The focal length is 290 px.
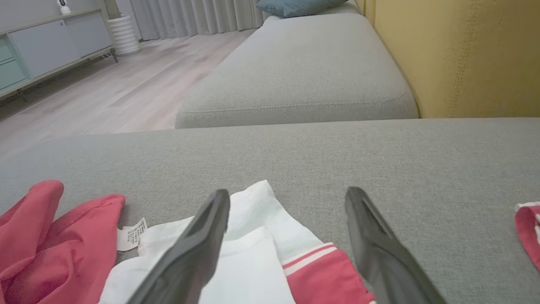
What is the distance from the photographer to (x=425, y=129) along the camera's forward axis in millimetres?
374

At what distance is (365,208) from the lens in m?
0.091

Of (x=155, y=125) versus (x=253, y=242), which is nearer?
(x=253, y=242)

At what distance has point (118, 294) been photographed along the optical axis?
181mm

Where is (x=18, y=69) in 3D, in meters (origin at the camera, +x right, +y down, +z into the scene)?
(-1.743, -0.574, 2.053)

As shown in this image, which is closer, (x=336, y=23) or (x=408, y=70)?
(x=408, y=70)

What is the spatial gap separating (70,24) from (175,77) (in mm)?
1111

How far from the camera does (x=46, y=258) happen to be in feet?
0.771

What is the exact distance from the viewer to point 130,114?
5.509ft

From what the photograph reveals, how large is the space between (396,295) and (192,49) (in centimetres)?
323.7

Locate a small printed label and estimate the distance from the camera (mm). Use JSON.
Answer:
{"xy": [131, 236], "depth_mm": 272}

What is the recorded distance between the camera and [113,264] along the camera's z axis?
0.240 metres

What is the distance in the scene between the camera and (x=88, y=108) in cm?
187.8

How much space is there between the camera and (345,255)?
19.9 centimetres

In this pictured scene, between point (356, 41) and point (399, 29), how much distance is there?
0.133 m

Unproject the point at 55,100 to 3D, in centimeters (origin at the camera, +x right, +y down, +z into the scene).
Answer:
(-156.8, -37.8, 216.7)

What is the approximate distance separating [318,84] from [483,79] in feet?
1.007

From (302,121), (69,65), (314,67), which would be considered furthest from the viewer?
(69,65)
